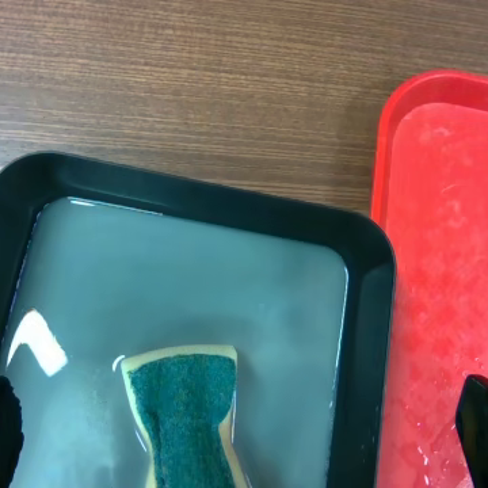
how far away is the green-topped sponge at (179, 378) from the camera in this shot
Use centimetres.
Approx. 19 centimeters

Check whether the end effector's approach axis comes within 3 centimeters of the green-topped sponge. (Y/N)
N

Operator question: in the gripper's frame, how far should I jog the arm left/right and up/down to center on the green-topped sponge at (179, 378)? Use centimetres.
Left: 3 centimeters; down: 7 centimeters

